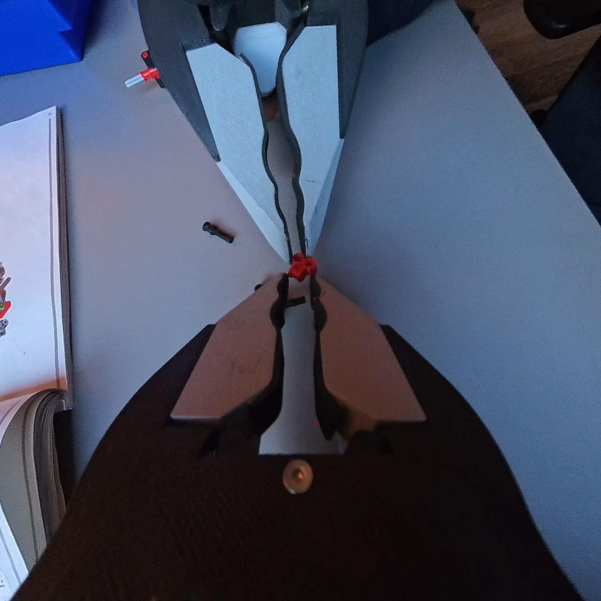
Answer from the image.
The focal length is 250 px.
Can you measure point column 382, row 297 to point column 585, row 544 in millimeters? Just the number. 158
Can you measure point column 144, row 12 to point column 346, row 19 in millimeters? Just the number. 81
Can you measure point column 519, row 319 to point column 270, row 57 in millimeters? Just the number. 200
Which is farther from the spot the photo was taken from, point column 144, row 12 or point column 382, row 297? point column 382, row 297
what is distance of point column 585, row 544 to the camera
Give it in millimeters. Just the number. 126
